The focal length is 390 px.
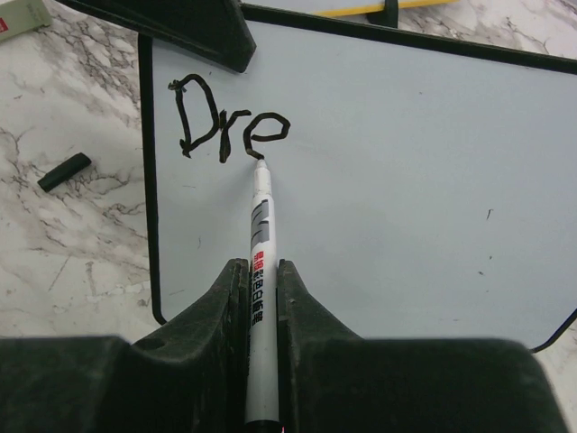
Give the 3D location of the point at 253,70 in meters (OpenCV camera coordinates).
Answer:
(-0.015, -0.063, 0.169)

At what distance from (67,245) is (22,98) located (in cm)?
13.6

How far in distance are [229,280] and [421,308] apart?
191 millimetres

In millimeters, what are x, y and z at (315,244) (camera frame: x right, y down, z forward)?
(15, 17, 230)

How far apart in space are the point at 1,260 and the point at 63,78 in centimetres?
16.3

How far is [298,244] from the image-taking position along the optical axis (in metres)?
0.229

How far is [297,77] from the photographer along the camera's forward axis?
171mm

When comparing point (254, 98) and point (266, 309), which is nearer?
point (266, 309)

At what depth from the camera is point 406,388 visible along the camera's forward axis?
0.031m

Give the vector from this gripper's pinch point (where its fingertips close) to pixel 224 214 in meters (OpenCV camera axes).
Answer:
(-0.027, -0.021, 0.066)

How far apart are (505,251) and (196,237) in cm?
18.5

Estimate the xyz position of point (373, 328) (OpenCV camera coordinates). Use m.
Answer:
(0.060, 0.080, 0.278)

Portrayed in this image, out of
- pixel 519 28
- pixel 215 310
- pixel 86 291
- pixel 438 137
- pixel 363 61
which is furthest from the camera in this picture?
pixel 519 28

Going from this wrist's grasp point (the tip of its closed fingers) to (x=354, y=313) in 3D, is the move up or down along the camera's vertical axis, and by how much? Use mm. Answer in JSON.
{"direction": "down", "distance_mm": 46}

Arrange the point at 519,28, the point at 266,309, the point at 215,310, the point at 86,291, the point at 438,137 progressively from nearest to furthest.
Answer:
1. the point at 215,310
2. the point at 266,309
3. the point at 438,137
4. the point at 86,291
5. the point at 519,28

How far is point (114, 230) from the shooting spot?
0.994 feet

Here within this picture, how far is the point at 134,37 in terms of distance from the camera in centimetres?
36.0

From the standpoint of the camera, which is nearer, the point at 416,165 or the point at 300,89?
the point at 300,89

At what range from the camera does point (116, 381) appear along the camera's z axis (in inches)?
1.36

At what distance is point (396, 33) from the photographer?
0.162 meters

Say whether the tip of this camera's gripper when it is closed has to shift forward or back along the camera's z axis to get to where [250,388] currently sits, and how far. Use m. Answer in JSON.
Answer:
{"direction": "back", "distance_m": 0.045}

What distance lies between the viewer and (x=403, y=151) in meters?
0.195

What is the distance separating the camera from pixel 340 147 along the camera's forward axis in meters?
0.193

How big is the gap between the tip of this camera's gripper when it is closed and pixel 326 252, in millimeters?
90

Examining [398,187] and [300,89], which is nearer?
[300,89]

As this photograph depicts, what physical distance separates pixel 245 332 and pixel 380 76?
0.124 meters

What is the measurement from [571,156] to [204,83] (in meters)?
0.187
